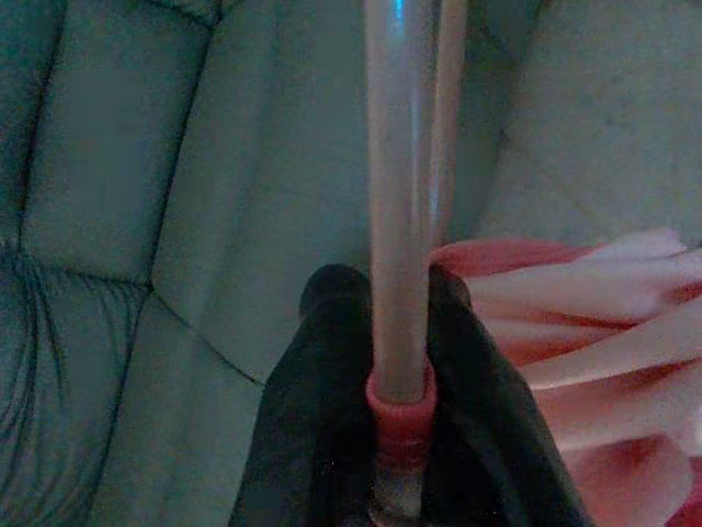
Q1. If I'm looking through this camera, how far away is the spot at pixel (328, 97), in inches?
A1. 18.9 inches

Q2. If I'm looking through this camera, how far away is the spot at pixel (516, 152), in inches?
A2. 32.9 inches

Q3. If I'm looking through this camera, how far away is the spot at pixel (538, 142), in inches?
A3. 31.8 inches

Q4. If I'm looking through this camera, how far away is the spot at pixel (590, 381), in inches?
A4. 4.7 inches

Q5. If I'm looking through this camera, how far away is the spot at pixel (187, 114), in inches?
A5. 32.4 inches

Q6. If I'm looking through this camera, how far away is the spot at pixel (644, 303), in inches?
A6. 4.7 inches

